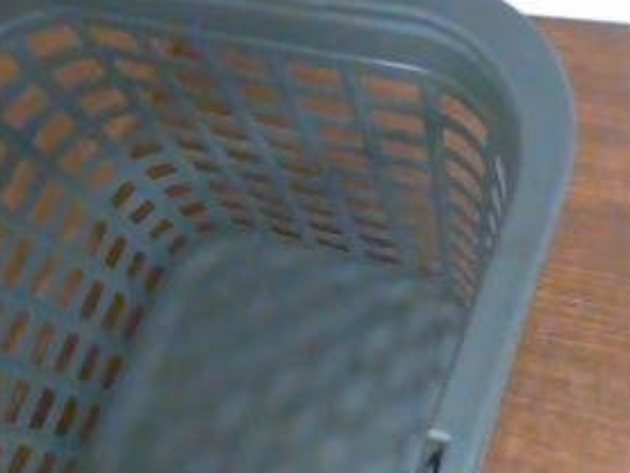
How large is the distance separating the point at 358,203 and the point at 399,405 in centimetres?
13.7

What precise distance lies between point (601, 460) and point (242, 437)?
232 mm

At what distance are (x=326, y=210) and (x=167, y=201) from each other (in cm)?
11.5

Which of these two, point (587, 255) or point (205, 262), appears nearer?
point (587, 255)

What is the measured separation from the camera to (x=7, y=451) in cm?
44.1

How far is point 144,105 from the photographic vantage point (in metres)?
0.419

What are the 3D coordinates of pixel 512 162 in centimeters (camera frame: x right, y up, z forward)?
(6.7, 2.5, 24.6)

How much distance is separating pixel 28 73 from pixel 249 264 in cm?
20.8

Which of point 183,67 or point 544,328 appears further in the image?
point 544,328

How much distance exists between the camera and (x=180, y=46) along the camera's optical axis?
37.7cm

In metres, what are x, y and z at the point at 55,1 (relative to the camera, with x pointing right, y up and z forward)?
(-0.118, 0.107, 0.349)

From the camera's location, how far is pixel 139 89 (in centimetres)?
41.2

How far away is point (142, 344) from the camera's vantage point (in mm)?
532

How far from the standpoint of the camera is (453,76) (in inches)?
11.15

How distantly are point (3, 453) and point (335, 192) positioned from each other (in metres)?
0.250

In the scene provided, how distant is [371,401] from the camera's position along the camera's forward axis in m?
0.475

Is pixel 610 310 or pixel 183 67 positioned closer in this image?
pixel 183 67

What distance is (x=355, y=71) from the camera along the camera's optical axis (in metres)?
0.312

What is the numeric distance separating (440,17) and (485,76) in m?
0.028

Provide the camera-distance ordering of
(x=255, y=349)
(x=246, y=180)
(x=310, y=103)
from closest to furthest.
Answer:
1. (x=310, y=103)
2. (x=246, y=180)
3. (x=255, y=349)

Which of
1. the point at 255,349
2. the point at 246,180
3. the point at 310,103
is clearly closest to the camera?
the point at 310,103

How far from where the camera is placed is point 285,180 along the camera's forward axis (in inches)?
17.38

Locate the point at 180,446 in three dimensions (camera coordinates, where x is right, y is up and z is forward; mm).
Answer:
(-90, -143, 499)
